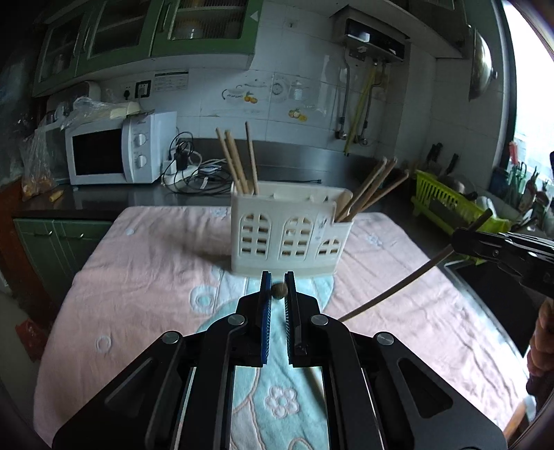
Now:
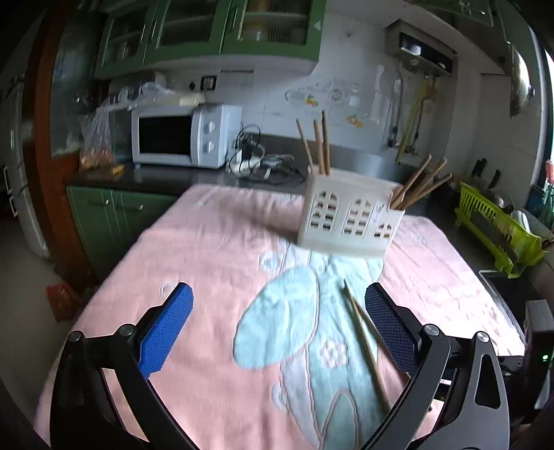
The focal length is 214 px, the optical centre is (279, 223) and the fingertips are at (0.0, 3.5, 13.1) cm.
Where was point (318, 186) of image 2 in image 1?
[244, 208]
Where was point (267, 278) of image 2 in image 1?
[199, 320]
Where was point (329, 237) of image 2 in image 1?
[266, 262]
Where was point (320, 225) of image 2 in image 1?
[253, 250]
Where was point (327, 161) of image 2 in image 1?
[253, 177]
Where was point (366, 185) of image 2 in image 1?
[302, 200]
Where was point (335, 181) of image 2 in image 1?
[263, 200]
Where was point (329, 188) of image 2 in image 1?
[256, 209]
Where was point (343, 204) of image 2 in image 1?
[276, 225]
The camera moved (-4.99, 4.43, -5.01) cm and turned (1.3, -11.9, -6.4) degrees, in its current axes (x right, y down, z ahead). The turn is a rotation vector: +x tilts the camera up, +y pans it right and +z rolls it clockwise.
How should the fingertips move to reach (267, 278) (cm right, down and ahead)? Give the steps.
Match in image 1: (199, 320)
Lens distortion: too large to triangulate
Estimated depth ≈ 31.8 cm
Right of the camera = (x − centre x) × depth / focal length = (267 − 279) × 31.8 / 214 = -1.8 cm
Down from the camera = (y − centre y) × depth / focal length = (278 − 223) × 31.8 / 214 = 8.2 cm
From the fingertips = (right, down, depth) − fingertips = (-1.8, 8.2, 31.8) − (0.0, 3.5, 13.1) = (-1.8, 4.7, 18.7) cm
If I closed now, would that point be between the fingertips? no
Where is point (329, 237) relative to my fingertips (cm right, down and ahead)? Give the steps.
Match in image 1: (266, 262)
Lens distortion: small
With the camera's turn undone = (266, 262) rotated by (-1.3, 11.9, 6.4) degrees = (306, 268)
Disparity in y = 268 − 237 = 31 px
Pixels from centre = 268 − 223 = 45 px
Depth = (focal length × move down − pixels from centre × move ahead) / disparity = (214 × 4.43 − 45 × (-5.01)) / 31 = (948.02 − (-225.45)) / 31 = 1173.47 / 31 = 37.9 cm
Right of the camera ≈ 9.1 cm
Down from the camera ≈ 2.6 cm
From the fingertips = (right, down, depth) − fingertips = (9.1, 2.6, 37.9) − (0.0, 3.5, 13.1) = (9.1, -0.9, 24.8) cm
If I closed now, would that point be between the fingertips? no
